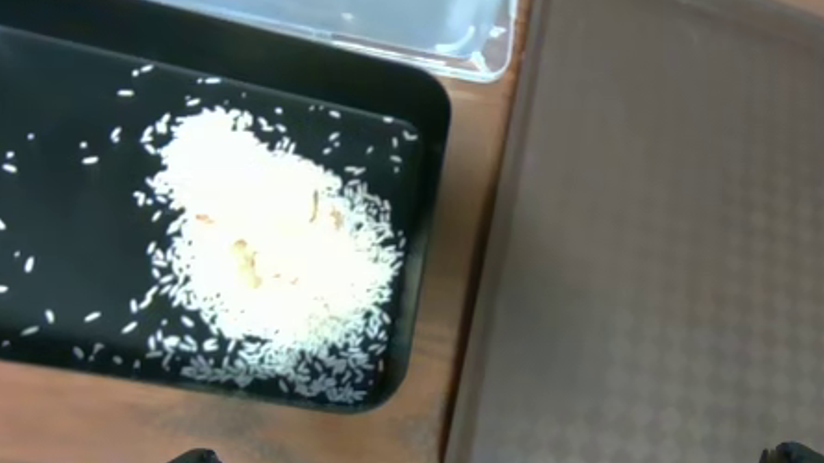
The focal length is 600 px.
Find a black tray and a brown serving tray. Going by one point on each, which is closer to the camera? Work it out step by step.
Black tray: at (23, 45), depth ~ 31.9 cm
Brown serving tray: at (704, 328), depth ~ 36.0 cm
Compare the depths: 31.9 < 36.0
Closer: black tray
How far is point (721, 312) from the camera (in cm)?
36.6
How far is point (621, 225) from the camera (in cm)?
36.9
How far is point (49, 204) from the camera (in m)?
0.297
